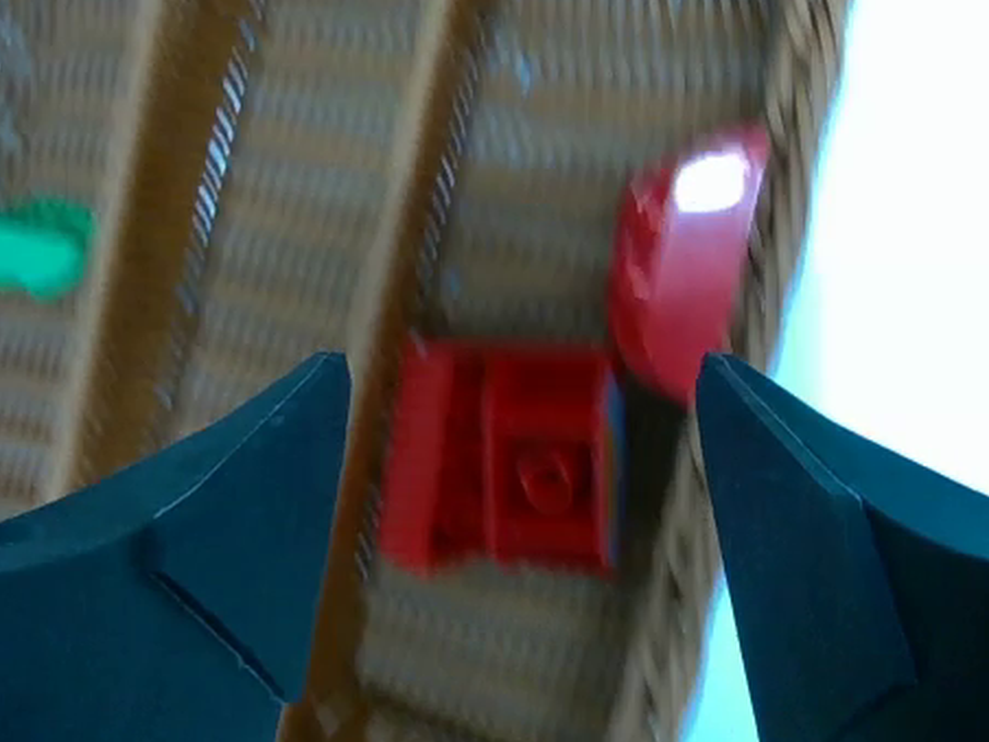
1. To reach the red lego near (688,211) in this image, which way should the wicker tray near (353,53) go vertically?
down
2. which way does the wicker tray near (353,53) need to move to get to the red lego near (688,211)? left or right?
right
